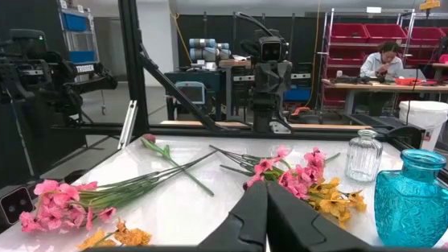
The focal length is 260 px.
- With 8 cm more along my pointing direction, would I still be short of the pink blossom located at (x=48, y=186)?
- Yes.
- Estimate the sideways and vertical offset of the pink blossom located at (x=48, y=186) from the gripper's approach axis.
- Left 27.0 cm and down 11.6 cm.
